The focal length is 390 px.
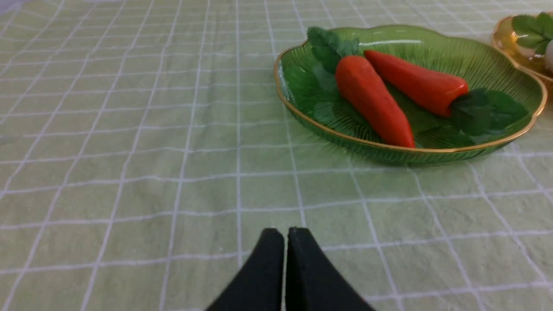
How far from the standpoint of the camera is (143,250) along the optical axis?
0.27 meters

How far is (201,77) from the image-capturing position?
18.12 inches

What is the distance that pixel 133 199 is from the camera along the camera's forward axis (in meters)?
0.31

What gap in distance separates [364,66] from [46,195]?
1.016 ft

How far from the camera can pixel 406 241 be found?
0.895ft

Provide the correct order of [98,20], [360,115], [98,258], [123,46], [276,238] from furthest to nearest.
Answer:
[98,20] → [123,46] → [360,115] → [98,258] → [276,238]

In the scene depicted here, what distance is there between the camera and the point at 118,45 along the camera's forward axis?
53.0cm

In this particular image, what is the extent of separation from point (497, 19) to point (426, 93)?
0.33 meters

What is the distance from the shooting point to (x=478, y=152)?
11.85 inches

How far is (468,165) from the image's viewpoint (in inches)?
13.09

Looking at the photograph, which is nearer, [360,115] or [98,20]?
[360,115]

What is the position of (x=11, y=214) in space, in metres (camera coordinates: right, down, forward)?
(-0.202, 0.041, 0.296)

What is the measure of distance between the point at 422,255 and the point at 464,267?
27 millimetres

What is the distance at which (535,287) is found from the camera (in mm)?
245

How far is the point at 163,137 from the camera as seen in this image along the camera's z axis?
368 mm

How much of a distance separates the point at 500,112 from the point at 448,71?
0.12 metres

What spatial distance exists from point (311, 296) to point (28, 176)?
1.084 feet

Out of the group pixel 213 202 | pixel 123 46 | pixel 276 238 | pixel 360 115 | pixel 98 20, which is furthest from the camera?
pixel 98 20

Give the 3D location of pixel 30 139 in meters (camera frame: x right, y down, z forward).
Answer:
(-0.233, -0.020, 0.367)

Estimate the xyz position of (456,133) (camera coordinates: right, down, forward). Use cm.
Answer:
(16.7, -2.6, 36.8)

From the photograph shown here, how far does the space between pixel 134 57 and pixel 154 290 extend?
34.9 centimetres

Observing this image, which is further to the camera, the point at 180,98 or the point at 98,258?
the point at 180,98

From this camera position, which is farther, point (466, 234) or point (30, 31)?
point (30, 31)
